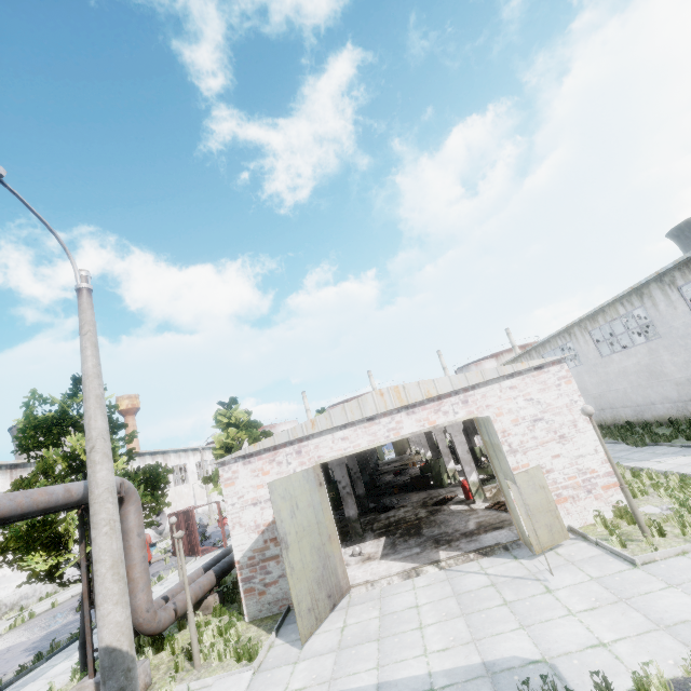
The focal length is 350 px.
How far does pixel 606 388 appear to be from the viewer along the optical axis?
2523 centimetres

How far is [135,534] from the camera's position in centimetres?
1012

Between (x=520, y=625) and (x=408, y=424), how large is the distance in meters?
5.89

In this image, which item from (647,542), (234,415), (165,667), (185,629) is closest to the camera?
(647,542)

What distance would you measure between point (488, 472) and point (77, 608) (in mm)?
23507

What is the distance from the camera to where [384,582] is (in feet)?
35.1

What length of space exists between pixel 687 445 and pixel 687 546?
1059 centimetres

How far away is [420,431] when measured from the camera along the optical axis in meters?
11.8

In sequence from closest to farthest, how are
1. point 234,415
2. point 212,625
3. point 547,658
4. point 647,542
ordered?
point 547,658 < point 647,542 < point 212,625 < point 234,415

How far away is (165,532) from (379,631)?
40193 mm

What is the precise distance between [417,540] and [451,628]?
618 centimetres

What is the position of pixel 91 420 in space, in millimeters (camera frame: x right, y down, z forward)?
(-4401, 1299, 5980)

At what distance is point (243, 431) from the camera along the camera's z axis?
25047 millimetres

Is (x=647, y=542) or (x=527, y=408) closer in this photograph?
(x=647, y=542)

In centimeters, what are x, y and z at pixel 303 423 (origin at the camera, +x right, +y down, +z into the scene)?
(-145, 273, 1205)

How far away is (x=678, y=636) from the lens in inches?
218

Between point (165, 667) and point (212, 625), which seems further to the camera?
point (212, 625)

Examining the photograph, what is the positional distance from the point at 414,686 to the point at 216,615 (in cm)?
883

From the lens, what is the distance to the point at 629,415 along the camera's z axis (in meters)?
23.7

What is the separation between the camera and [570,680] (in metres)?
5.33

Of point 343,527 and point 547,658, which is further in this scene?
point 343,527

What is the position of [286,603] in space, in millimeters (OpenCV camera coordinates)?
(-1872, 8193, 10992)

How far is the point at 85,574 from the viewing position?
374 inches
